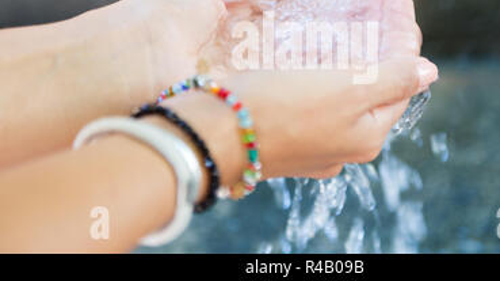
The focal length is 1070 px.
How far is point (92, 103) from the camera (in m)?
0.62
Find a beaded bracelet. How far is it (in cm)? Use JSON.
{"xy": [244, 130], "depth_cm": 52.3}
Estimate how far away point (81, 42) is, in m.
0.64
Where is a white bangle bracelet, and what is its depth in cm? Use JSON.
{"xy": [170, 154], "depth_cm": 47.8}
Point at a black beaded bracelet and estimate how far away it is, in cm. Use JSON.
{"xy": [195, 141], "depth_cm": 49.4}
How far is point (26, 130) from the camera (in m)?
0.61
